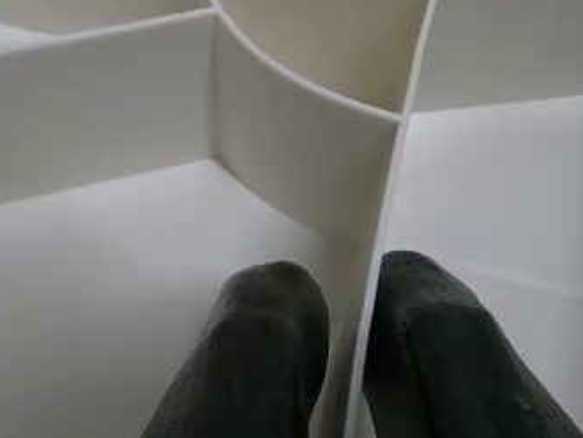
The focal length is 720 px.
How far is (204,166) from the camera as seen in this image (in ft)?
0.461

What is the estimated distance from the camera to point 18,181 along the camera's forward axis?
131 mm

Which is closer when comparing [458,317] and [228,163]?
[458,317]

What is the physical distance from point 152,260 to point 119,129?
0.025 meters

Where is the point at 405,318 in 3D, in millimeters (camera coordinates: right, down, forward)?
(12, 11, 77)

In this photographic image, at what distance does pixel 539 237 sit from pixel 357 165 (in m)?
0.039

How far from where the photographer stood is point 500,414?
0.063 metres

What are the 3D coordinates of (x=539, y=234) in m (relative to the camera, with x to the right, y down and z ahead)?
(0.045, 0.003, 0.132)

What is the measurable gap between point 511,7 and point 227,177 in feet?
0.194

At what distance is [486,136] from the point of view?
14.2 cm

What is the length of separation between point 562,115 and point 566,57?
0.044 feet

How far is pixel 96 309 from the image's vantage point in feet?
0.418

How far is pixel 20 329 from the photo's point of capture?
12.4cm

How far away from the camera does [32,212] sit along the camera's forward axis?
13.5 cm

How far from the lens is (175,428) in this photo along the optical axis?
0.064 metres

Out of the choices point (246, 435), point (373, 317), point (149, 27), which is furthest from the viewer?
point (149, 27)

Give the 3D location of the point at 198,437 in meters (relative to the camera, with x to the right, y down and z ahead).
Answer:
(-0.008, 0.019, 0.062)

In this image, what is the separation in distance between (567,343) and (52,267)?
91 mm

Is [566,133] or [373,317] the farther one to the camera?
[566,133]

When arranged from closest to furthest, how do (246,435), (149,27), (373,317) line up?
(246,435) < (373,317) < (149,27)

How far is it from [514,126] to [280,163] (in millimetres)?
49

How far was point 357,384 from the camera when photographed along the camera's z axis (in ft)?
0.282

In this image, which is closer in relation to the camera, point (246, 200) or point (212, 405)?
point (212, 405)
